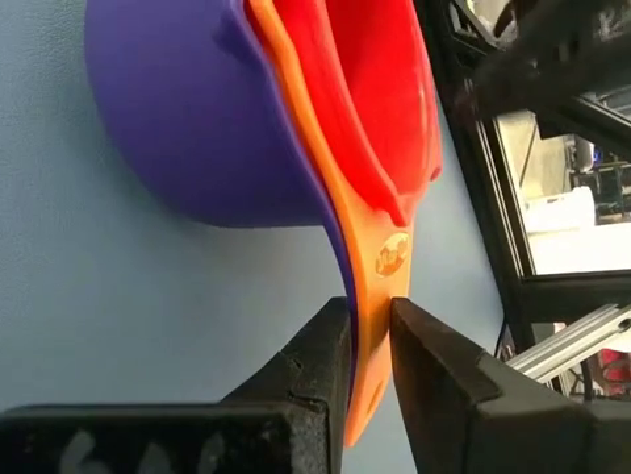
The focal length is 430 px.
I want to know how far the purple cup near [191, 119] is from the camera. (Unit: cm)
It's roughly 8.8 cm from the lens.

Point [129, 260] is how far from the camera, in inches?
Maybe 4.2 in.

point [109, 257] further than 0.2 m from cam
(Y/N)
N

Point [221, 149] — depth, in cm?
The depth is 8.9 cm.

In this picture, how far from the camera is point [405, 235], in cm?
About 10.8 cm.

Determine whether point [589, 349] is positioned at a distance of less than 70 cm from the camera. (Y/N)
Y

